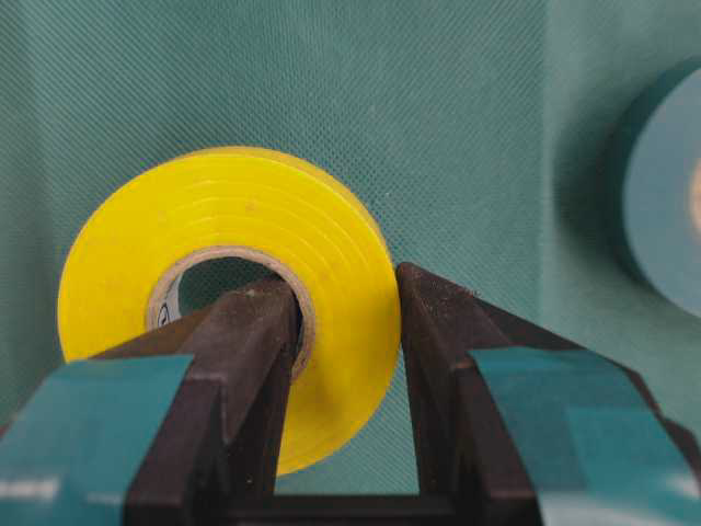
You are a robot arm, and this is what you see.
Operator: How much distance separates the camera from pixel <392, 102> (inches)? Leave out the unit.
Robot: 7.3
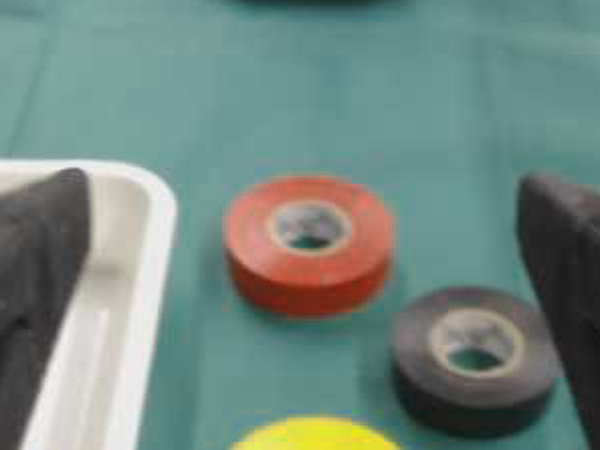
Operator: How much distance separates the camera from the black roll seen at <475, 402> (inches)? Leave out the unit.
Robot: 19.2
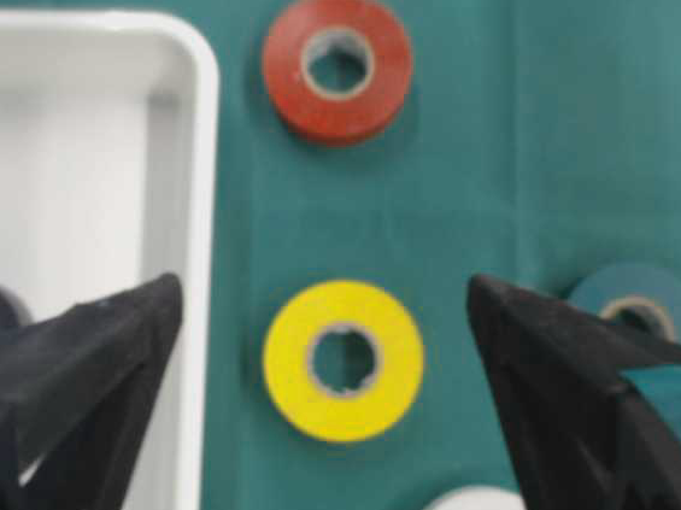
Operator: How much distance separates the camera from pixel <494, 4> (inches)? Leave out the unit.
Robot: 16.3
